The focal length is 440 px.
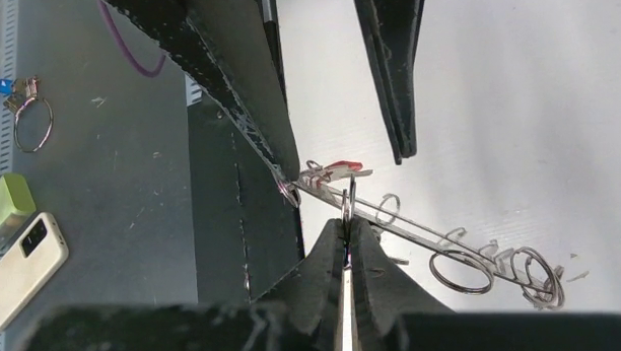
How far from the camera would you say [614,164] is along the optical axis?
1.040ft

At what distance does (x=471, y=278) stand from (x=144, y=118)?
436 millimetres

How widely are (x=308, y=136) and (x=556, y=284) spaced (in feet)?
0.86

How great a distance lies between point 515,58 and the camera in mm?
367

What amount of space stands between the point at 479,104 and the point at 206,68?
1.021ft

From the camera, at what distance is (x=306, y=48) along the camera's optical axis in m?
0.47

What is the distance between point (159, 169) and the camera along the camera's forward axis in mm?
544

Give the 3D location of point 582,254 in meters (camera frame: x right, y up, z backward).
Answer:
(0.210, -0.061, -0.317)

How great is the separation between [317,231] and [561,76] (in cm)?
25.8

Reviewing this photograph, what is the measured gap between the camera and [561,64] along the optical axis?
34.8 centimetres

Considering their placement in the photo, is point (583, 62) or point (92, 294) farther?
point (92, 294)

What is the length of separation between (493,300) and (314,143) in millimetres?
224

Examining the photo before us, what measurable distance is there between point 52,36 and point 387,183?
59.2cm

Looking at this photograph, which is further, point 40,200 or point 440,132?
point 40,200

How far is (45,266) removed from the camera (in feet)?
1.95

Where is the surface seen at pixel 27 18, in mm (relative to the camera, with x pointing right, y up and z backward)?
(-449, 251, -742)

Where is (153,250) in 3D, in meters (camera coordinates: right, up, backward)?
(-0.180, -0.087, -0.526)

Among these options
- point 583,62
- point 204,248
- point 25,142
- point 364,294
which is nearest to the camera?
point 364,294

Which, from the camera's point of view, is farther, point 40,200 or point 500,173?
point 40,200

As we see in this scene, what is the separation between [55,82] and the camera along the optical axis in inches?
26.54

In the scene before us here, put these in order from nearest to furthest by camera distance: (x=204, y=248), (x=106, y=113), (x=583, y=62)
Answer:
1. (x=583, y=62)
2. (x=204, y=248)
3. (x=106, y=113)

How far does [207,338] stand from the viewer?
0.107ft

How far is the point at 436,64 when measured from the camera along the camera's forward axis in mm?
400
